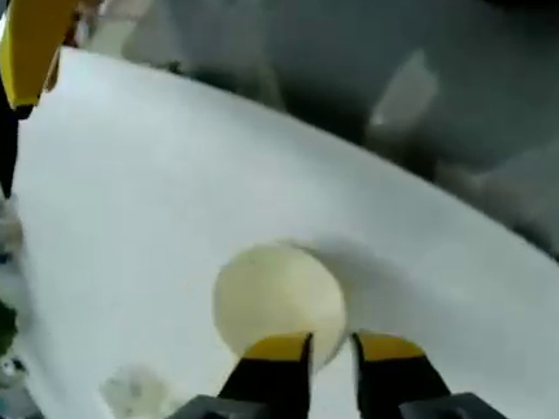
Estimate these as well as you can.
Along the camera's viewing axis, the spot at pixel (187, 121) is 26.3 cm out.
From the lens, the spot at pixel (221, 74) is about 25.4 cm away.
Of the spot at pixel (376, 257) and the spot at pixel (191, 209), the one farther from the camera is the spot at pixel (191, 209).
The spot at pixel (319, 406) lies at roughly 20.5 cm from the camera.
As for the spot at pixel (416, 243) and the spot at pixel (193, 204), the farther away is the spot at pixel (193, 204).
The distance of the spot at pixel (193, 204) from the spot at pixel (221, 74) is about 13.2 cm.
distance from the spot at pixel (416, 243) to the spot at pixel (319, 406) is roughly 17.3 cm
